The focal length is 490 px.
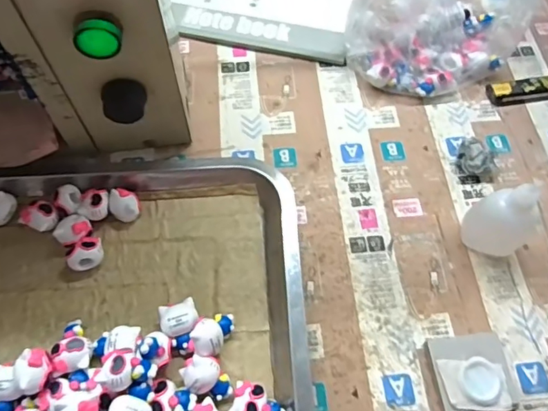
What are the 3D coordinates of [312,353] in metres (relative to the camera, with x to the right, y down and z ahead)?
(0.027, 0.102, 0.357)

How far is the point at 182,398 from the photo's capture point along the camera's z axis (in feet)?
1.074

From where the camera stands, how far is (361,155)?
43.0 centimetres

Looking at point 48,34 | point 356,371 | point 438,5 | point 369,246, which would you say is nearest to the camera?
point 48,34

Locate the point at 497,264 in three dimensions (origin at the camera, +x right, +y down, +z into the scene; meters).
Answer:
(0.175, 0.045, 0.392)

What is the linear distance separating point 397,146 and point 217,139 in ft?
0.522

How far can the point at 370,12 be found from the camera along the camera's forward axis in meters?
0.440

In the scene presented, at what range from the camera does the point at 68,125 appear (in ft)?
1.259

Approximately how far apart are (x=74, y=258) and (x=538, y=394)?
339mm

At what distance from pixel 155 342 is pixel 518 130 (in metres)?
0.357

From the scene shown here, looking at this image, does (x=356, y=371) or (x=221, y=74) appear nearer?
(x=356, y=371)

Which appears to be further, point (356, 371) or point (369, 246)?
point (369, 246)

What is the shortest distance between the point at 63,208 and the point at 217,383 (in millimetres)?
173

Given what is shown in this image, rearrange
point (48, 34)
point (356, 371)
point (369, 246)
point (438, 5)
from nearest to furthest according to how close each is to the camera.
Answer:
1. point (48, 34)
2. point (356, 371)
3. point (369, 246)
4. point (438, 5)

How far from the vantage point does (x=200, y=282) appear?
0.374 metres

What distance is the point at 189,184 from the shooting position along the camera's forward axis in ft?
1.343

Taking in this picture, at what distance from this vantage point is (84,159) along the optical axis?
41.7 cm

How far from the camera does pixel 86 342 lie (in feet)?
1.112

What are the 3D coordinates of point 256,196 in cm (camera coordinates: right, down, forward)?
(-1.4, -0.9, 40.4)

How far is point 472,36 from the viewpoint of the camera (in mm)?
460

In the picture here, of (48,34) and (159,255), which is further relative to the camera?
(159,255)

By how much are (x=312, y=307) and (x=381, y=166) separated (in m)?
0.137

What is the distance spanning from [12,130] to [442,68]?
1.264 ft
